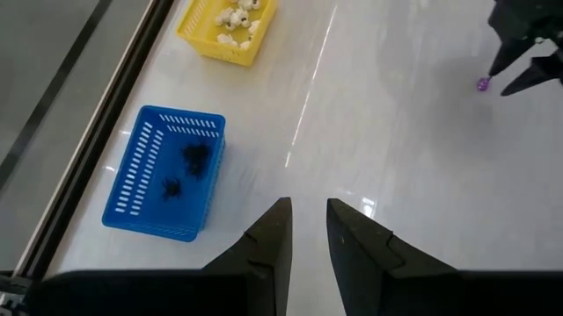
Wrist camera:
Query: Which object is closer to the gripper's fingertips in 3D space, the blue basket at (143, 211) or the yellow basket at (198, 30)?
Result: The blue basket.
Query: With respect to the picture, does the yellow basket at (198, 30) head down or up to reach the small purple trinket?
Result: Down.
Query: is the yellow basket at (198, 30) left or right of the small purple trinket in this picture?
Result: Left.
